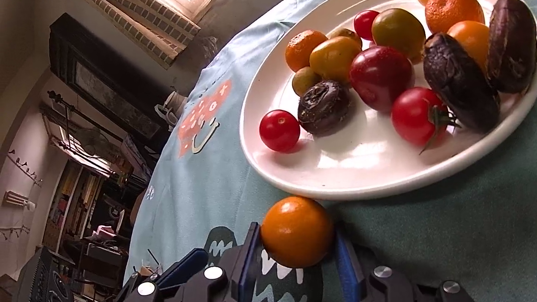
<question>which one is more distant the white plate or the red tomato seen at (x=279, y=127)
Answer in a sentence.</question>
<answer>The red tomato is deeper.</answer>
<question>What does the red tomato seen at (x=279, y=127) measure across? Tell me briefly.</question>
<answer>Just about 3 cm.</answer>
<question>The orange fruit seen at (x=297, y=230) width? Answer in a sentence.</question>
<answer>I'd estimate 4 cm.</answer>
